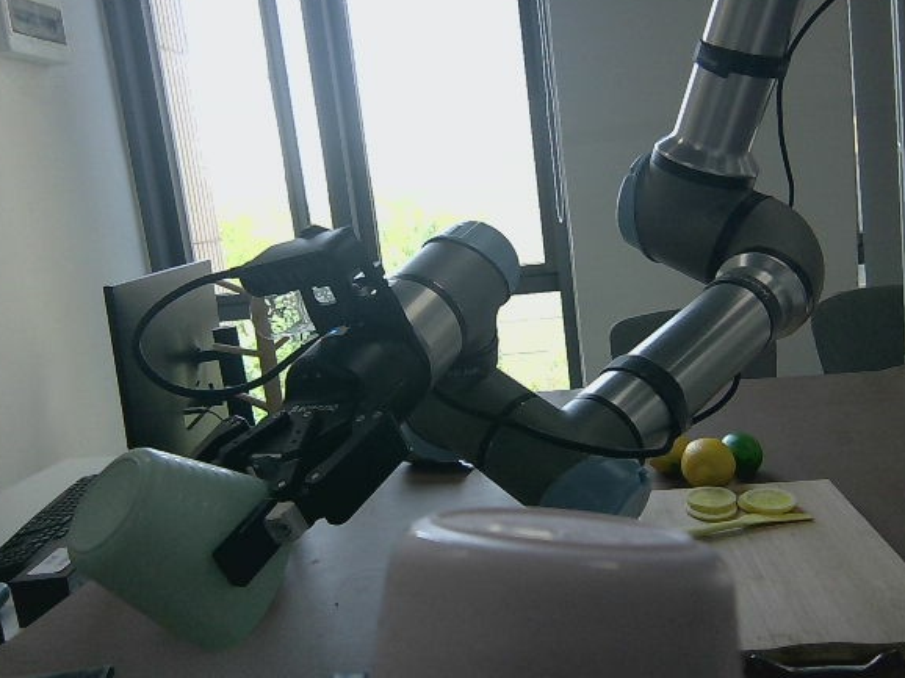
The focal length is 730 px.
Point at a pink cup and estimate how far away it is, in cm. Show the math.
Position in the image: (556, 594)
Edge pixels: (384, 593), (735, 593)
Size in pixels = 735 - 384 = 351 px
Actual size ≈ 4.5 cm
Distance from the camera = focal length * actual size / size in pixels = 730 * 4.5 / 351 = 9.4 cm
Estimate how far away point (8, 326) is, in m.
2.346
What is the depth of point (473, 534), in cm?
9.7
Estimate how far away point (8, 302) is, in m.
2.356
